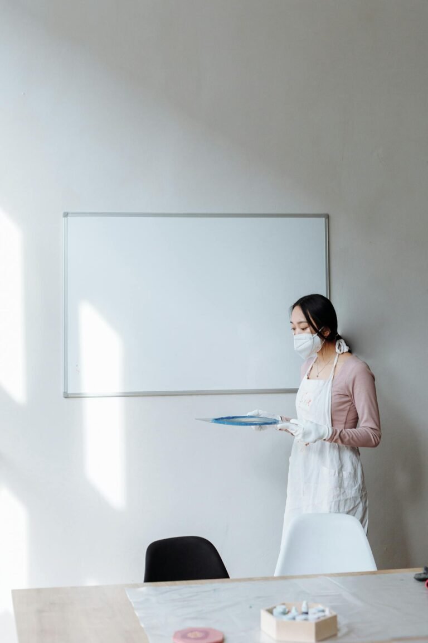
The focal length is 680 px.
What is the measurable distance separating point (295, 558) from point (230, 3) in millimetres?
2448

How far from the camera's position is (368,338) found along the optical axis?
127 inches

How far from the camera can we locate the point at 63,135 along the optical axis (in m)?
3.05

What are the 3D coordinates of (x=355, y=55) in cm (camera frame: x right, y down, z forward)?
(68, -127, 328)

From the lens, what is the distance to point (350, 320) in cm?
322

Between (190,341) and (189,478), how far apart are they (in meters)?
0.61

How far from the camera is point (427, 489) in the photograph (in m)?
3.25

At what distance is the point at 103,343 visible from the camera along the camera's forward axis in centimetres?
302

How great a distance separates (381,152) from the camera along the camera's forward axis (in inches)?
130

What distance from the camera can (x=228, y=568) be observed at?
306 centimetres

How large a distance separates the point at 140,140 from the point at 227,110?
1.42ft

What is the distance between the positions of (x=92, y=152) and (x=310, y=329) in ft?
4.10

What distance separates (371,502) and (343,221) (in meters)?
1.32

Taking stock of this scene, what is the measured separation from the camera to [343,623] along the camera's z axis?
1.53 meters

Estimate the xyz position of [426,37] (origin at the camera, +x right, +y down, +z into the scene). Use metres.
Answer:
(1.04, -1.38, 3.34)

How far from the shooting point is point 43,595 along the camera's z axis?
1.79 m

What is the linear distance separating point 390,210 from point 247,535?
1661mm

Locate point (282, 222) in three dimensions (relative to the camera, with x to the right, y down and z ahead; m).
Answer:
(0.32, -0.46, 3.18)
